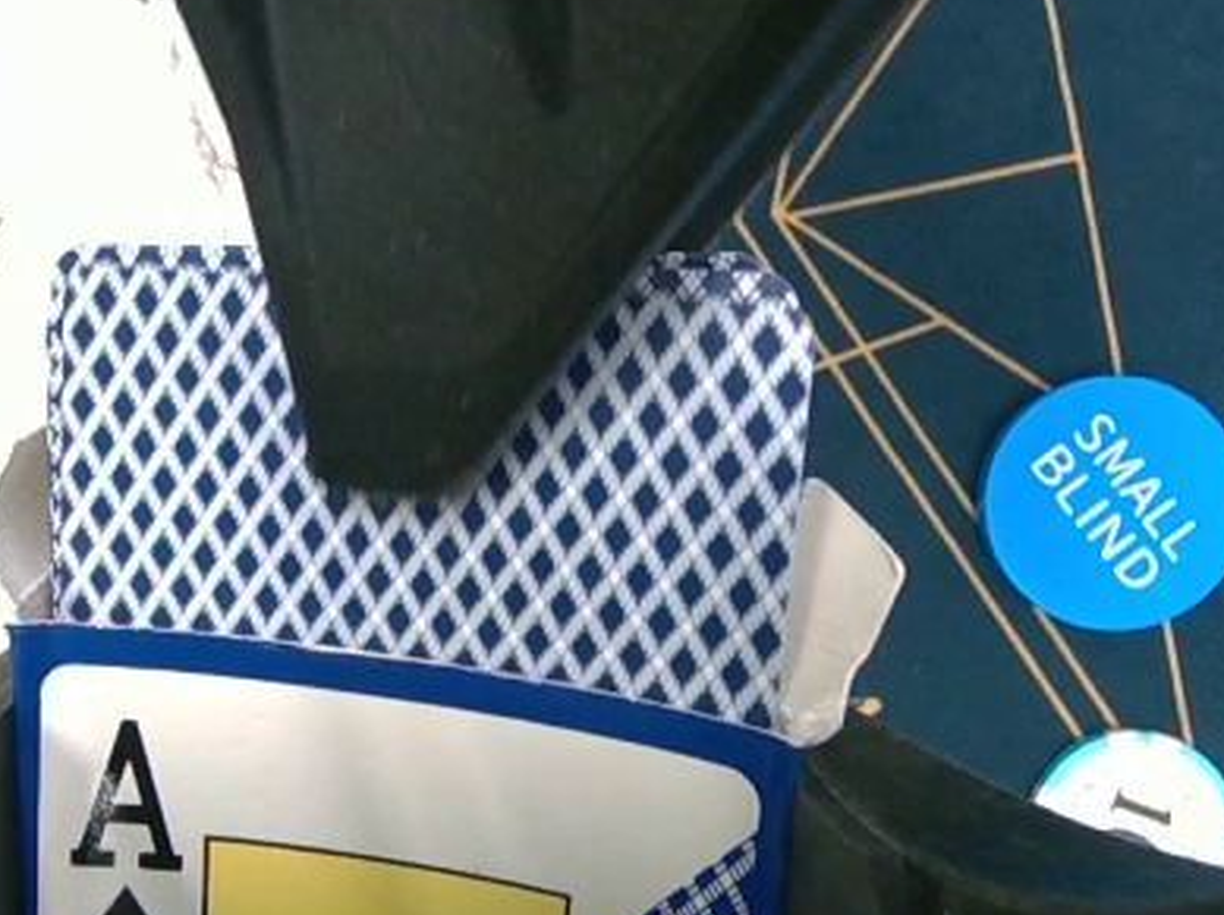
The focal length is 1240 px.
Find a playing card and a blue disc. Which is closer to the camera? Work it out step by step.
Playing card: pixel (612, 561), depth ≈ 9.4 cm
Blue disc: pixel (1115, 501), depth ≈ 24.0 cm
Compare the depths: 9.4 < 24.0
Closer to the camera: playing card
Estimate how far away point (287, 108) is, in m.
0.082
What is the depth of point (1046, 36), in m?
0.243
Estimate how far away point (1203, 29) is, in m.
0.241
